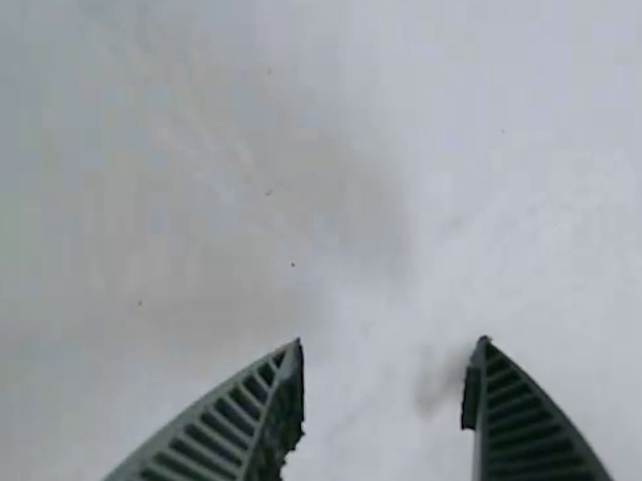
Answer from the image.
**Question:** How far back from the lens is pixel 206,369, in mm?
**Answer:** 146 mm

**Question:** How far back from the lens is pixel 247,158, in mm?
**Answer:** 151 mm

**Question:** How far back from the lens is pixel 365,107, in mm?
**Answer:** 157 mm

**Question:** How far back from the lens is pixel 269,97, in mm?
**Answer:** 153 mm

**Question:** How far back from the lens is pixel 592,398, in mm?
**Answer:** 163 mm

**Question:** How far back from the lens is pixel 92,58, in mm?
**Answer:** 147 mm

